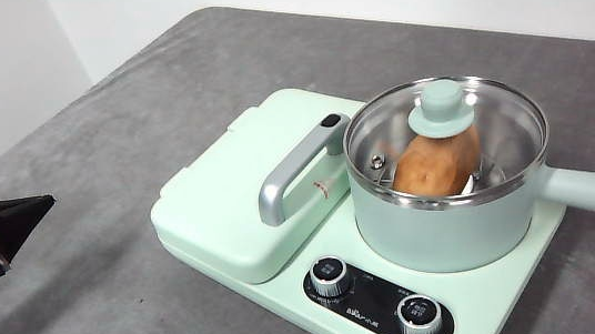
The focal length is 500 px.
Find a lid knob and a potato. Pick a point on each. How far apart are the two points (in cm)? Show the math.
Lid knob: pixel (443, 114), depth: about 38.9 cm
Potato: pixel (435, 167), depth: about 40.7 cm
Offset across the image: about 3.8 cm
Depth offset = 40.7 - 38.9 = 1.8 cm
Straight-line distance = sqrt(offset across the image^2 + depth offset^2) = sqrt(3.8^2 + 1.8^2) = 4.2 cm
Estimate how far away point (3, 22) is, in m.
1.39
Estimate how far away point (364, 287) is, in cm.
43.9
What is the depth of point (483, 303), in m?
0.40
